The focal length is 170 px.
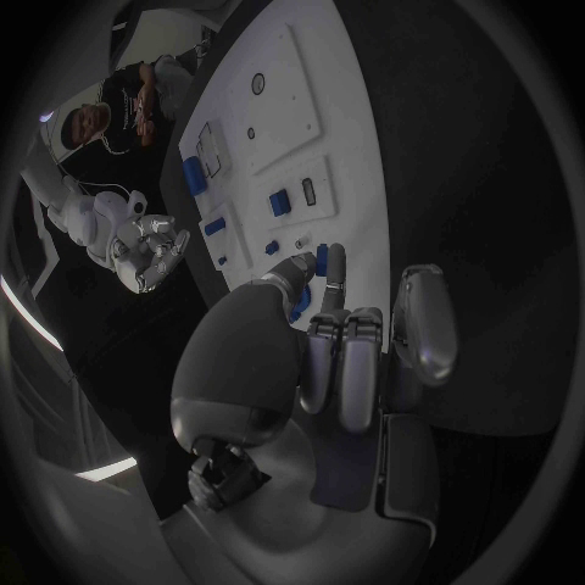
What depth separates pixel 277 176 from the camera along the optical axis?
18.6cm

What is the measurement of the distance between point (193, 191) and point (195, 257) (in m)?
0.28

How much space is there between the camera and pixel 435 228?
114 mm

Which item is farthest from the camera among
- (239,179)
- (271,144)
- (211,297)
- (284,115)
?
(211,297)

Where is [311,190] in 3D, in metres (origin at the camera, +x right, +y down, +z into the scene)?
(0.018, -0.088, 0.163)

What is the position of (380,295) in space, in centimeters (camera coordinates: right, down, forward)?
(10.1, 0.2, 17.8)

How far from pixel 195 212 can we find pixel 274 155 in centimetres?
31.5

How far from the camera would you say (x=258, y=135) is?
0.532ft

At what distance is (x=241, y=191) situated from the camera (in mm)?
234

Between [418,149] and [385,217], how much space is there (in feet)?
0.20

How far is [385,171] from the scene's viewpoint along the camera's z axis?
122 mm

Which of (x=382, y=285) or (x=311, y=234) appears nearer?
(x=382, y=285)

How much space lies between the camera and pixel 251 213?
0.802 feet

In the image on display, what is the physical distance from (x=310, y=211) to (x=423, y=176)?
0.395ft

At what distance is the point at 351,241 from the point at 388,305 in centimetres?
7.5

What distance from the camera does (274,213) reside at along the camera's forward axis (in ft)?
0.60

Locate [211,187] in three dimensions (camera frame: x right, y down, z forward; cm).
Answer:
(-16.2, -16.7, 27.3)

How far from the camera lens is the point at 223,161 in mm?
206

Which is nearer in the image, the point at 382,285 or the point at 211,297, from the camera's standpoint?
the point at 382,285

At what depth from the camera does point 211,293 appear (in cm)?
54.9

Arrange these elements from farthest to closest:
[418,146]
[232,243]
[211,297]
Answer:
[211,297], [232,243], [418,146]

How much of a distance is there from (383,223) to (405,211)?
0.079 feet

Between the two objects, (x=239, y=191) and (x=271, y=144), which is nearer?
(x=271, y=144)
